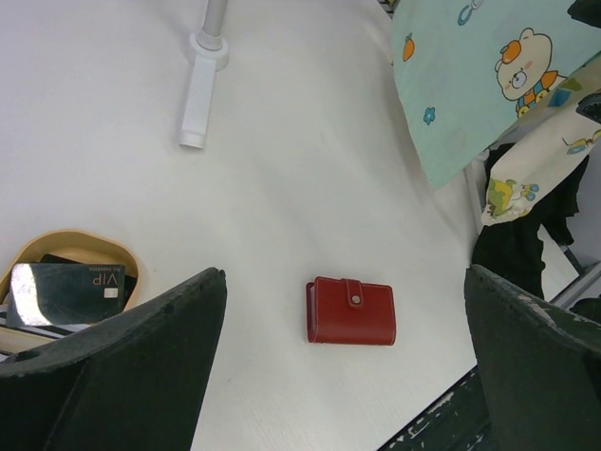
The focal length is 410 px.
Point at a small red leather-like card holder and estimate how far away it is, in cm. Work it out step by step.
Location: (349, 306)
Edge pixels: (349, 343), (351, 280)
Span in pixels = √((351 - 349)² + (343 - 280)²) = 63 px
True span ≈ 7.3 cm
Depth = focal length × true span / span in pixels = 410 × 7.3 / 63 = 47.5 cm
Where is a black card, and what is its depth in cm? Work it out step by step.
Location: (65, 293)
Edge pixels: (65, 264), (65, 324)
Span in pixels = 324 - 264 = 60 px
True span ≈ 5.2 cm
Depth = focal length × true span / span in pixels = 410 × 5.2 / 60 = 35.5 cm
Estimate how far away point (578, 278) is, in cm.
72.6
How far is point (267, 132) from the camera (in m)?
0.585
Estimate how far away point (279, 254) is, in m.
0.503
